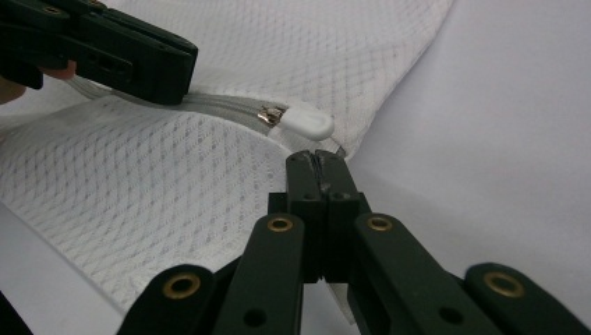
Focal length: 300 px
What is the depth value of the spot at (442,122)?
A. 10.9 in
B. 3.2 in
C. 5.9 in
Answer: C
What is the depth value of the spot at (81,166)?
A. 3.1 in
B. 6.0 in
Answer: B
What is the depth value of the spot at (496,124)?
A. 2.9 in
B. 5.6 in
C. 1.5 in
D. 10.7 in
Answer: B
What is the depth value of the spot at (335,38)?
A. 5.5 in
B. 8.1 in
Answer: B
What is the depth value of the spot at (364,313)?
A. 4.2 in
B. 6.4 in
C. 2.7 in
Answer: C
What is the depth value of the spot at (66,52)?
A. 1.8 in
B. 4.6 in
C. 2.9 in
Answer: B
